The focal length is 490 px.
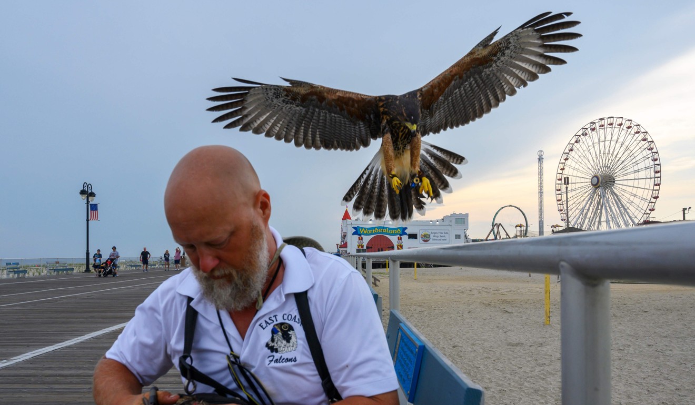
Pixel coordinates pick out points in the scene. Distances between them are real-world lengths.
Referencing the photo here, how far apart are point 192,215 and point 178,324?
498 millimetres

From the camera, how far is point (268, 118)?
7527 millimetres

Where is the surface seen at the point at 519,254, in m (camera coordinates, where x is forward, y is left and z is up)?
(0.86, -0.30, -0.09)

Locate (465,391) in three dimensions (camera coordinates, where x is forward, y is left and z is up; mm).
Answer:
(1079, -263, -420)

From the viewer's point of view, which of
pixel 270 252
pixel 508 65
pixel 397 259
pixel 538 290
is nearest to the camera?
pixel 270 252

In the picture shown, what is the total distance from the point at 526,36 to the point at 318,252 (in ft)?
20.5

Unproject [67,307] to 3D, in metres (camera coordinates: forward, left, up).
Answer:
(9.46, 5.46, -2.05)

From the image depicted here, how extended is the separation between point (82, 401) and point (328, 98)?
4.82m

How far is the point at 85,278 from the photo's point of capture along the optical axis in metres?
21.5

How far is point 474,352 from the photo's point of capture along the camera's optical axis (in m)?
8.34

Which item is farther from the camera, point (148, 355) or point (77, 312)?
point (77, 312)

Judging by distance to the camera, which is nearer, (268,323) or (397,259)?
(268,323)

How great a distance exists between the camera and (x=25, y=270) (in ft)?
82.0

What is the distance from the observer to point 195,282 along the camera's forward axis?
1.74m

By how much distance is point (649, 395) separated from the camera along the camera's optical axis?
6449 millimetres

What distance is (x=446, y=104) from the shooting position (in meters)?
7.34

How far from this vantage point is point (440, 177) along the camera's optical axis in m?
7.50

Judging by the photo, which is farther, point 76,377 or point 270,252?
point 76,377

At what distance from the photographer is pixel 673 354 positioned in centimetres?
857

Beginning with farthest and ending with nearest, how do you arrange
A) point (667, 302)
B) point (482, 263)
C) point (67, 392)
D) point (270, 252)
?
point (667, 302)
point (67, 392)
point (270, 252)
point (482, 263)

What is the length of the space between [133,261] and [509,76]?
55.6m

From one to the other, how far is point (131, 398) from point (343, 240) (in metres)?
48.4

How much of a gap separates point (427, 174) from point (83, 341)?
16.9ft
